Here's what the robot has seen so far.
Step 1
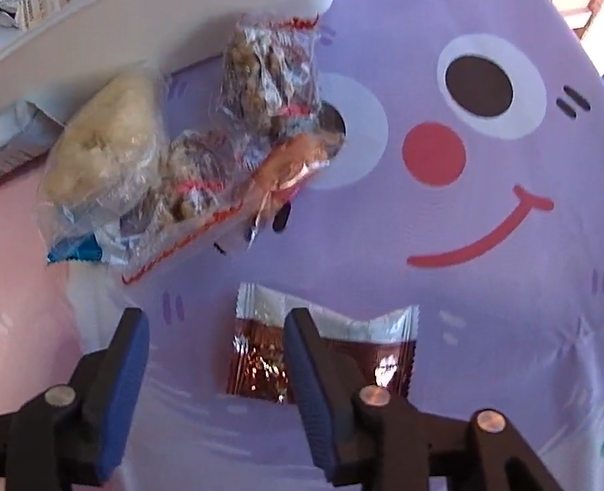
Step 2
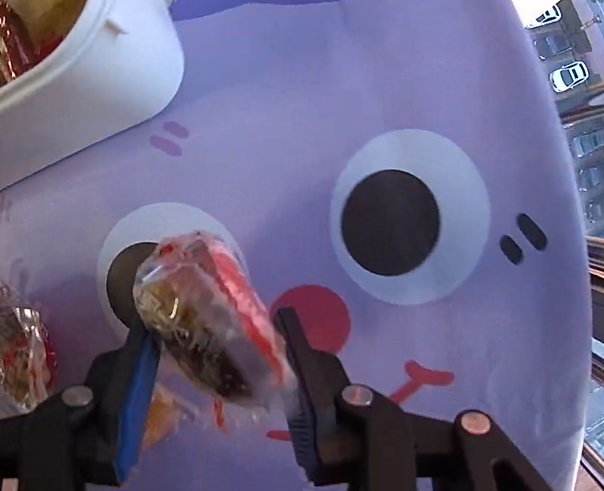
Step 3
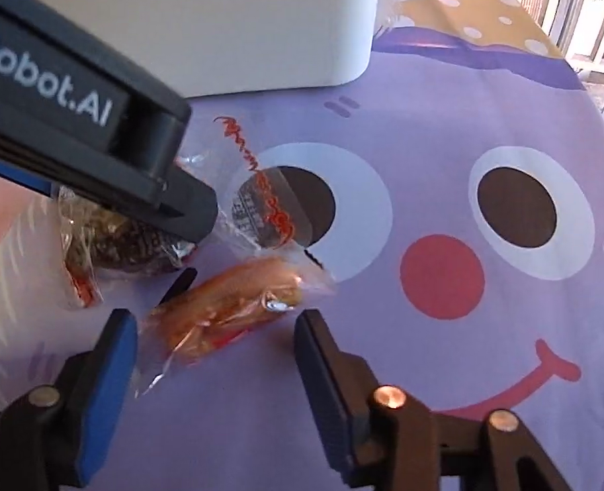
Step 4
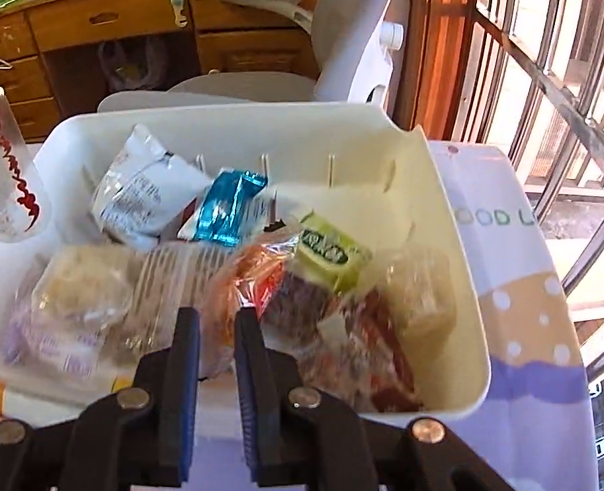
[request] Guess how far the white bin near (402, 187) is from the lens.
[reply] around 0.340m
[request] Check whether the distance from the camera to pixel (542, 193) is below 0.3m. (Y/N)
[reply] N
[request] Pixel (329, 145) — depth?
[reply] around 0.345m
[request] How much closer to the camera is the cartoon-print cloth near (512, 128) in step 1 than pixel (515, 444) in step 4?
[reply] 0.042m
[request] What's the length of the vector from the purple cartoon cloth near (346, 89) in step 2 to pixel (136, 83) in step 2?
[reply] around 0.077m
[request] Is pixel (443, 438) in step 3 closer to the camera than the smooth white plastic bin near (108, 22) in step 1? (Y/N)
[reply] Y
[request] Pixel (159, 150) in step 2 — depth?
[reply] around 0.147m
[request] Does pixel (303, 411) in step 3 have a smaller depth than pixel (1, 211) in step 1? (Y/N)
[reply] Y
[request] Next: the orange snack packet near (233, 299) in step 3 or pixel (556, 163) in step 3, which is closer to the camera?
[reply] the orange snack packet near (233, 299) in step 3
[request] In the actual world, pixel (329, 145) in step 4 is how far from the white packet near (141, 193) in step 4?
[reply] around 0.164m
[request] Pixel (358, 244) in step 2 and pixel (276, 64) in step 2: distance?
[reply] around 0.075m
